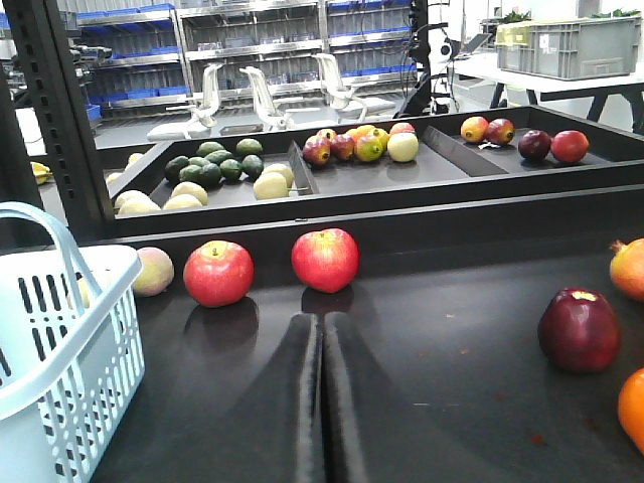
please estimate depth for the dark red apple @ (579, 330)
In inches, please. approx. 19.2 in
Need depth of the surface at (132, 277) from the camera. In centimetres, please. approx. 51.2 cm
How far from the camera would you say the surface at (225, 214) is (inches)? approx. 36.1 in
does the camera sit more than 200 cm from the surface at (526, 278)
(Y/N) N
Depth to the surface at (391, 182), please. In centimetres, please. approx. 120.3 cm
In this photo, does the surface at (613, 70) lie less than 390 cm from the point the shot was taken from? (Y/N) Y
